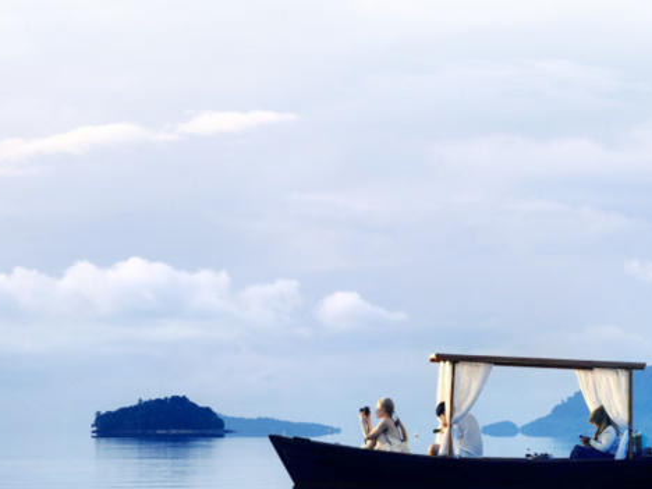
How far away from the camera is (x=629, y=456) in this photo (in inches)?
1337

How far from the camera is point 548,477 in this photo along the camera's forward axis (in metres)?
33.2

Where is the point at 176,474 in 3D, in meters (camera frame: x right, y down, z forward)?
(-7.08, 10.88, 67.97)

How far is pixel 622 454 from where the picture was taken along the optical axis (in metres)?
34.1

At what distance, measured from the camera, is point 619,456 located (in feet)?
112

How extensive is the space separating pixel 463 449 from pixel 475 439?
58 centimetres

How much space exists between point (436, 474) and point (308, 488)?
552 centimetres

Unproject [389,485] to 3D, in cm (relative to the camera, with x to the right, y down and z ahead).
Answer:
(151, 575, 3417)

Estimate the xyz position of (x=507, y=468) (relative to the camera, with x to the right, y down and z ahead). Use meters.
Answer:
(4.25, 5.25, 33.46)

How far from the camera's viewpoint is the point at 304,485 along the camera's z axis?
3743cm

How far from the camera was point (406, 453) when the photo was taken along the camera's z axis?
33.8 metres

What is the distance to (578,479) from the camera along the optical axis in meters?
33.4

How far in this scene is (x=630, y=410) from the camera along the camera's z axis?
3351 centimetres

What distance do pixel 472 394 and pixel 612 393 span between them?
339 cm

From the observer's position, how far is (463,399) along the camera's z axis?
1336 inches
